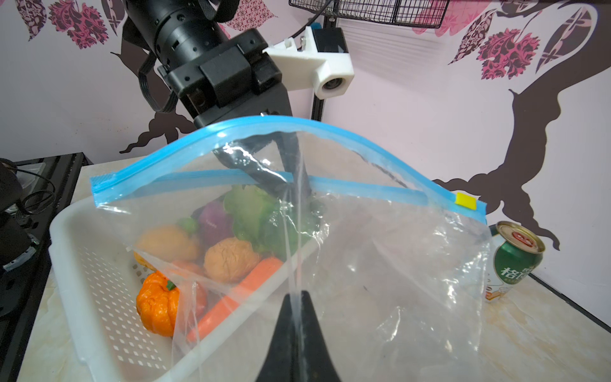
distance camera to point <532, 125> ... 39 centimetres.
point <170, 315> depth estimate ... 23 centimetres.
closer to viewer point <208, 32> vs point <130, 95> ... Point <208, 32>.
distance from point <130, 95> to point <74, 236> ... 43 centimetres.
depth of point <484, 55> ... 42 centimetres.
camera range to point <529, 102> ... 38 centimetres.
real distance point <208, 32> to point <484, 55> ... 52 centimetres.
